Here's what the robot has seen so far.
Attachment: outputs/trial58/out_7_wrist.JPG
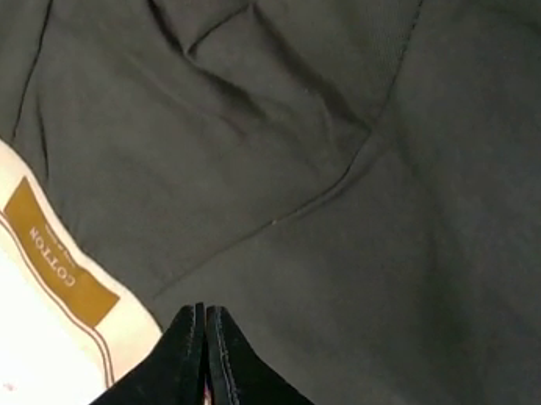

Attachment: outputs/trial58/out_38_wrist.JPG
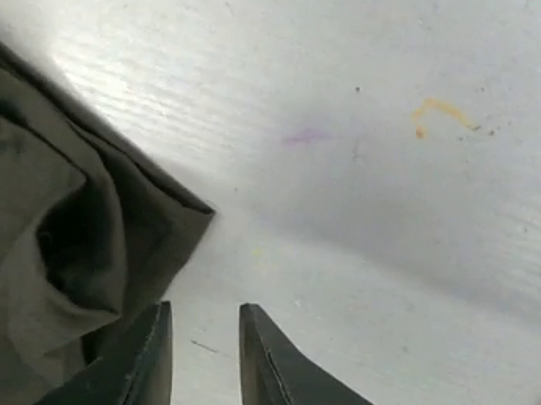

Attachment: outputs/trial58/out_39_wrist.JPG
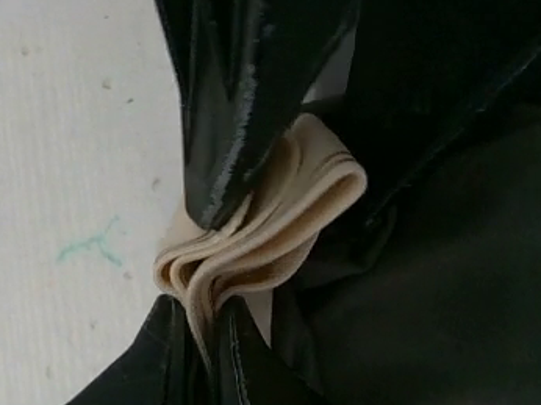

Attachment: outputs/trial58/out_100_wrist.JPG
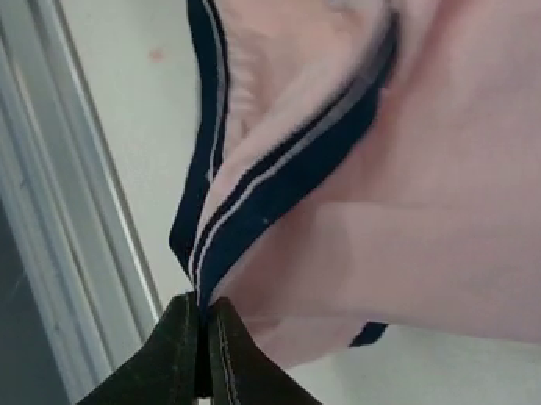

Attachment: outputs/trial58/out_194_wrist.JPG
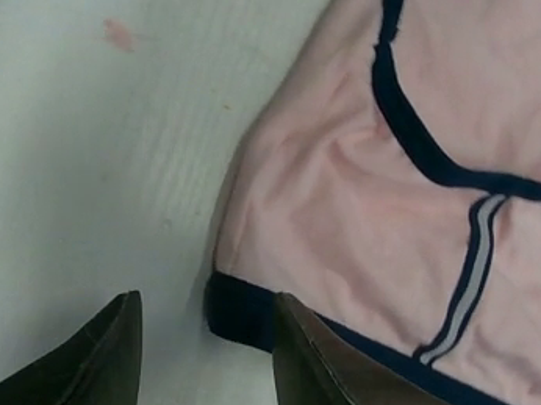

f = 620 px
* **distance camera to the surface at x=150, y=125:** 15.9 cm
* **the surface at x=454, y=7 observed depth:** 19.0 cm
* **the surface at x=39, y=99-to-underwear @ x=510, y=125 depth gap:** 5.6 cm
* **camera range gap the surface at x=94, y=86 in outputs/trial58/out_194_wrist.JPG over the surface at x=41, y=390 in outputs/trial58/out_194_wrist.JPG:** 6.4 cm
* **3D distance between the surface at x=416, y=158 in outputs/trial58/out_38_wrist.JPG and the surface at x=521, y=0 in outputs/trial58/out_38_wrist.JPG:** 4.6 cm
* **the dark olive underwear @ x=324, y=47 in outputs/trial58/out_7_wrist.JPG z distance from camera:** 15.1 cm
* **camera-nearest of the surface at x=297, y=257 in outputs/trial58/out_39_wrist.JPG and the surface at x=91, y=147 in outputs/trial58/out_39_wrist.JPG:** the surface at x=297, y=257 in outputs/trial58/out_39_wrist.JPG
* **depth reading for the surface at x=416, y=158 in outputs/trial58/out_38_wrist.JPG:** 17.1 cm
